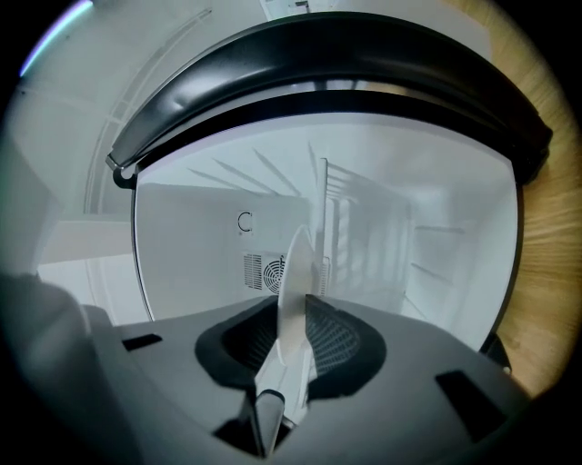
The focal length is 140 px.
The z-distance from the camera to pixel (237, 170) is 12.7 cm.
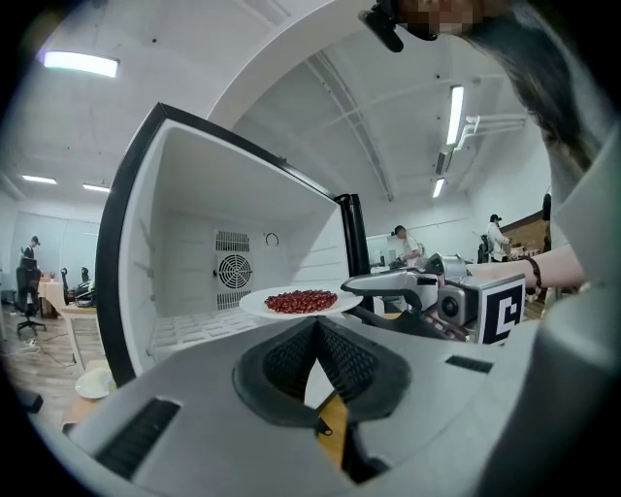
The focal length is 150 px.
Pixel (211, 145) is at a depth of 13.6 cm.
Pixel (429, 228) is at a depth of 403.4 cm.
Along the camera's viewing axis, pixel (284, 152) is 254.5 cm out.
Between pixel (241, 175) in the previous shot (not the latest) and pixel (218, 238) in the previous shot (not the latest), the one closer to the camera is pixel (241, 175) in the previous shot (not the latest).
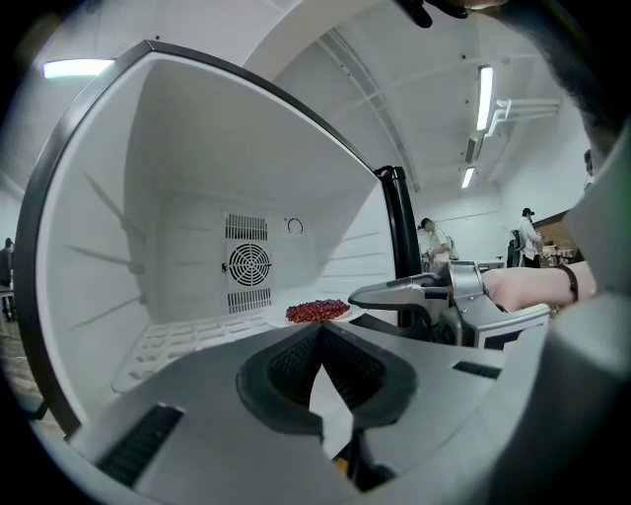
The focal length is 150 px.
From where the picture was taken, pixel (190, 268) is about 19.8 cm away.
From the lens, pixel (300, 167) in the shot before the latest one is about 299.8 cm away.
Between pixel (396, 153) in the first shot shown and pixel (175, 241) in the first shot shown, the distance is 29.3 cm.
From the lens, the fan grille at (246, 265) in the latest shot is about 26.3 cm away.
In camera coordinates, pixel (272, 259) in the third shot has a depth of 30.9 cm.
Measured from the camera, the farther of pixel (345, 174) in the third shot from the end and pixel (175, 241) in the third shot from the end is pixel (175, 241) in the third shot from the end.
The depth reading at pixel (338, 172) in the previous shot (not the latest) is 325.2 cm.
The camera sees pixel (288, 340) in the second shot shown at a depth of 7.5 cm.
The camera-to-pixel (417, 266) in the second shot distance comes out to 16.7 cm.
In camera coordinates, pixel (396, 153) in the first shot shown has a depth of 7.5 cm.
